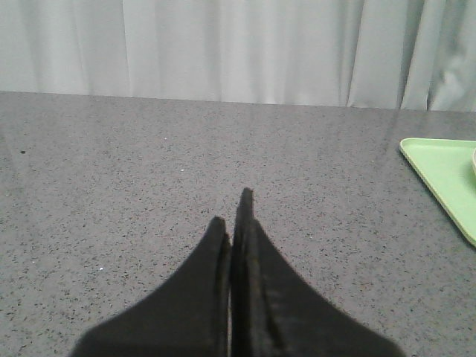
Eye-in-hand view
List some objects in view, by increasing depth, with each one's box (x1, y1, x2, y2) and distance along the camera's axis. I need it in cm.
1. green cutting board: [400, 138, 476, 246], 53.9 cm
2. white curtain: [0, 0, 476, 111], 70.2 cm

